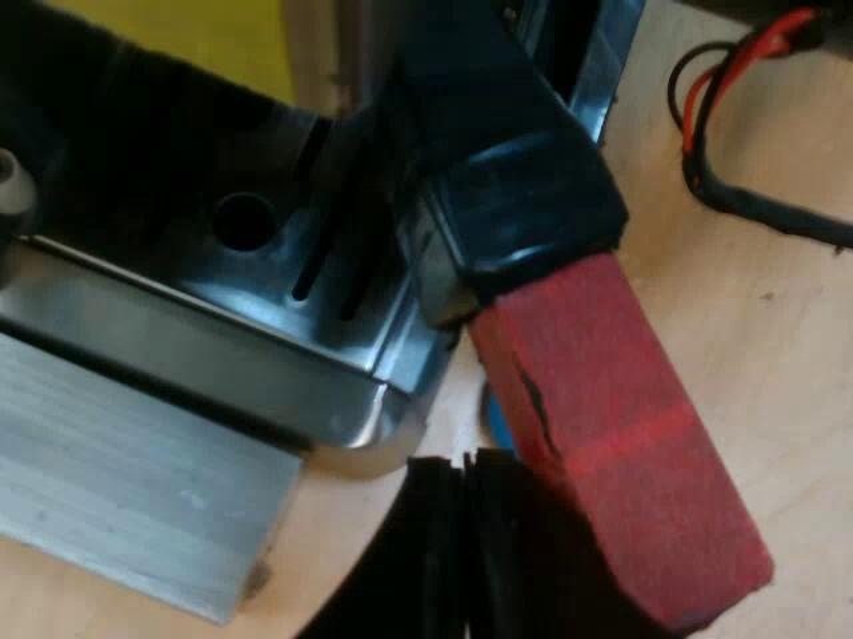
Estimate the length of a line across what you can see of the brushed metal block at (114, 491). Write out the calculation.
Physical span ≈ 5.0 cm
Edge pixels: (83, 567), (153, 397)
Span in pixels = sqrt((153 - 83)^2 + (567 - 397)^2) = 184 px
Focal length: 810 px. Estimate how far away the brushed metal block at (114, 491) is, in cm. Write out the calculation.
Distance from the camera = focal length * physical span / span in pixels = 810 * 5.0 / 184 = 22.0 cm
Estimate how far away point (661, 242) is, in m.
0.333
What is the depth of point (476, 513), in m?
0.097
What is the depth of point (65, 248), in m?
0.240
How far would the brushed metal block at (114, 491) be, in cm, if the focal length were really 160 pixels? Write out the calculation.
Distance from the camera = focal length * physical span / span in pixels = 160 * 5.0 / 184 = 4.3 cm
